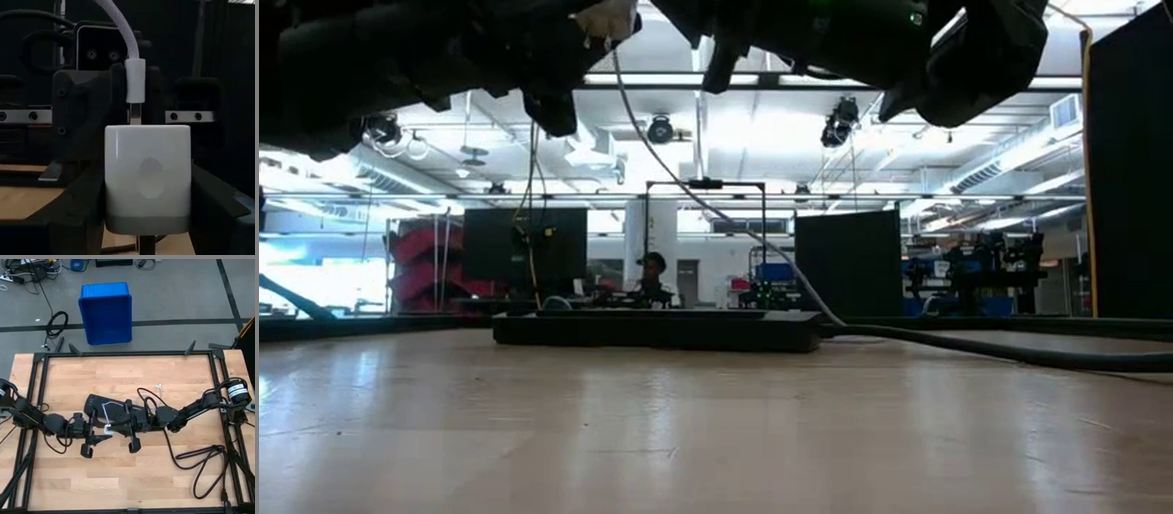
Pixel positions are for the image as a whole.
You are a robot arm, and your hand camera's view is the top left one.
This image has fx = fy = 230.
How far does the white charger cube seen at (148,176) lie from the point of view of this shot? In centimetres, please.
The depth is 8 centimetres.
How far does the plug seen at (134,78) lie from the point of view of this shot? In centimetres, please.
The depth is 10 centimetres.
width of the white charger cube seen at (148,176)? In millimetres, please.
About 31 millimetres.
